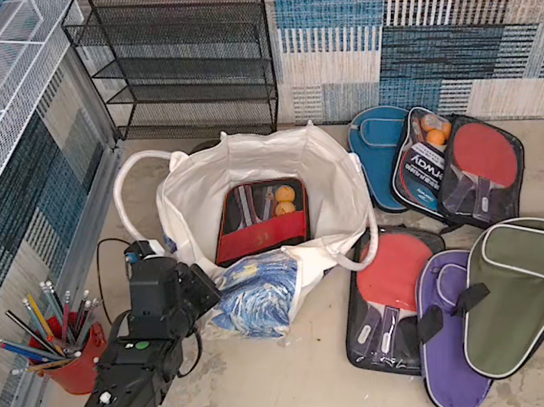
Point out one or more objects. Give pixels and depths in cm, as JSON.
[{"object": "black wire shelf rack", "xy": [181, 56], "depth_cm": 111.1}]
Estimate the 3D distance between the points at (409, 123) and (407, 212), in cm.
19.8
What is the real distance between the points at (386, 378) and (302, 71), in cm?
65.3
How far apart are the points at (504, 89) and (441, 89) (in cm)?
14.5
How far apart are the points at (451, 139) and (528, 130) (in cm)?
21.5
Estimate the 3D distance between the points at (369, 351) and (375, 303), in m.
0.081
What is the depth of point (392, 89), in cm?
120.0
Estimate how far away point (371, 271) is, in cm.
95.0
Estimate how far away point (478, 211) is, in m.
1.016
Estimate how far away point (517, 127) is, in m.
1.228
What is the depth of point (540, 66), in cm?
115.8
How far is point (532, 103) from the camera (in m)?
1.237
